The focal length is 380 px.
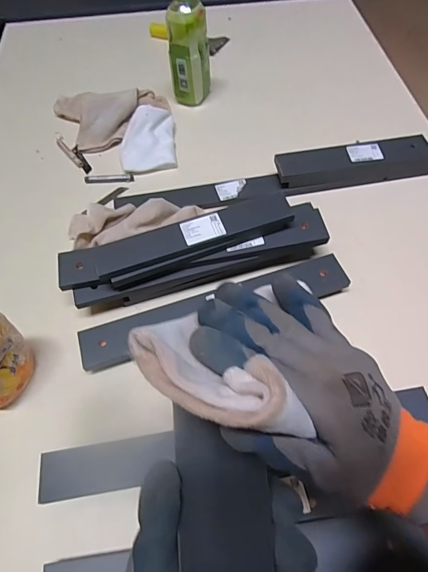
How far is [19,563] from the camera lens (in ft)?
1.560

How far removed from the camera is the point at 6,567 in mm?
471

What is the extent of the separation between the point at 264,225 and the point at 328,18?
2.820 feet

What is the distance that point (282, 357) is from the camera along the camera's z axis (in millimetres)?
236

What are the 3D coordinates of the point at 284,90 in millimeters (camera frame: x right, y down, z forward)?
(176, -488, 955)

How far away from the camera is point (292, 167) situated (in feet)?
2.363

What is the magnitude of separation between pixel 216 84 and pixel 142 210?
482mm

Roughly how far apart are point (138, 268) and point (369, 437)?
42.2 centimetres

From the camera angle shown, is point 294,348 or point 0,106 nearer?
point 294,348

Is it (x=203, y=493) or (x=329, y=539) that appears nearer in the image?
(x=203, y=493)

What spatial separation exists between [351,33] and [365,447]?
114.8 cm

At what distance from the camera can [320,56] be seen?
3.236 ft

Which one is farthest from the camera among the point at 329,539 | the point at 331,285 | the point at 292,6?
the point at 292,6

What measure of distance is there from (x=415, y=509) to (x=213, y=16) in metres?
1.314

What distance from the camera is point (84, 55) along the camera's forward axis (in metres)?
1.143

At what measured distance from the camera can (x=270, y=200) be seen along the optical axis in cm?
60.3

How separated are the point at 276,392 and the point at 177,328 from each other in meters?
0.083

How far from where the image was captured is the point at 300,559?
0.806 feet

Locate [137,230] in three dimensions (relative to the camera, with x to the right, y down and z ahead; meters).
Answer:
(-0.135, -0.097, 0.673)

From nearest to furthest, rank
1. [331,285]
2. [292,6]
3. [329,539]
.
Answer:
1. [329,539]
2. [331,285]
3. [292,6]

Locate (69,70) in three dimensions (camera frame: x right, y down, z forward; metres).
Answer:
(-0.425, -0.633, 1.126)

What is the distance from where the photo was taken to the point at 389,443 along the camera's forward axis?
216 millimetres

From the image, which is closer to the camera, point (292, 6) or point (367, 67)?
point (367, 67)
